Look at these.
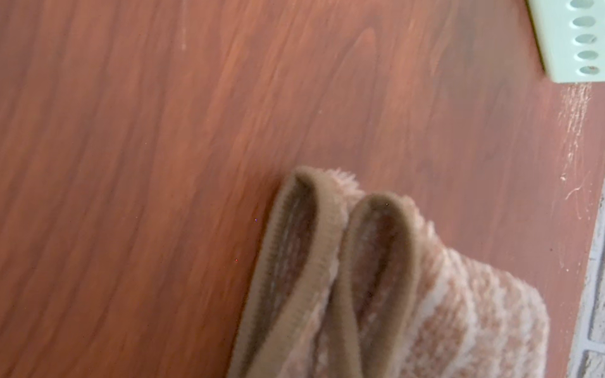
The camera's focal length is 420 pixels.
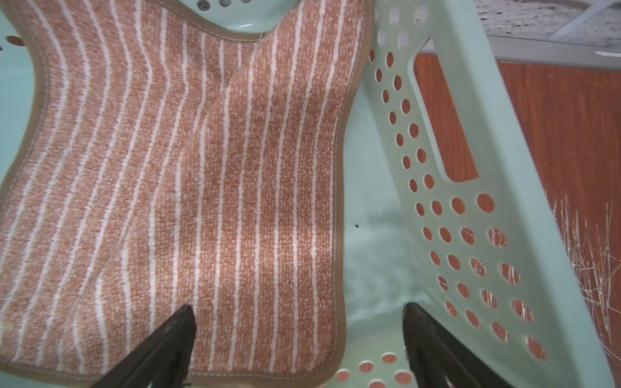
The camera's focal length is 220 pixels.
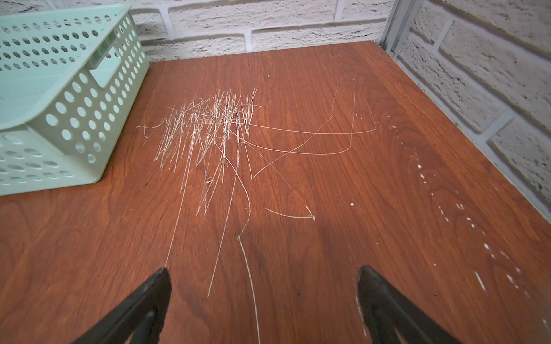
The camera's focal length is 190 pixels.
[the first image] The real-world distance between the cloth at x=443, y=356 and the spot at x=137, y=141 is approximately 0.09 metres.
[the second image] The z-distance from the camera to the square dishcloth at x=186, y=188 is 0.13 metres.
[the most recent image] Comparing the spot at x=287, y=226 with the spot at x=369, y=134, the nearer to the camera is the spot at x=287, y=226.
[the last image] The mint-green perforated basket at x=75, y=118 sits 0.18 metres from the camera.
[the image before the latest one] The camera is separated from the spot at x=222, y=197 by 0.14 metres.
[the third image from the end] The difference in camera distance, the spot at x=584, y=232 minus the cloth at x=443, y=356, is 0.43 metres.
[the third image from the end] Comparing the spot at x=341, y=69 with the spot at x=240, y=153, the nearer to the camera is the spot at x=240, y=153.
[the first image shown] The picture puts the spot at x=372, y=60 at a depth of 0.14 metres.
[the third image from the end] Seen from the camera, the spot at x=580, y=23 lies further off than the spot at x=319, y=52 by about 0.15 metres.
